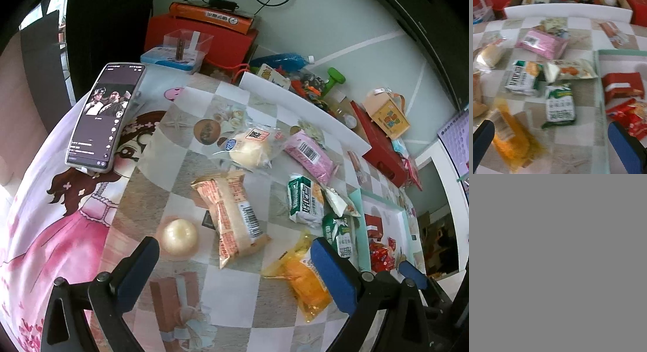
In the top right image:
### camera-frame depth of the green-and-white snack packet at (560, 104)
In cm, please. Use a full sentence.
The green-and-white snack packet at (560, 104) sits 20.9 cm from the camera.

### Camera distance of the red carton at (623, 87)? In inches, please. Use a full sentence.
The red carton at (623, 87) is at a depth of 8.4 in.

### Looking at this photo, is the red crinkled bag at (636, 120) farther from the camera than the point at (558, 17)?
no

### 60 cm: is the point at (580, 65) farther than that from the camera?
no

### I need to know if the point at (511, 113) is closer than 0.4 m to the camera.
yes

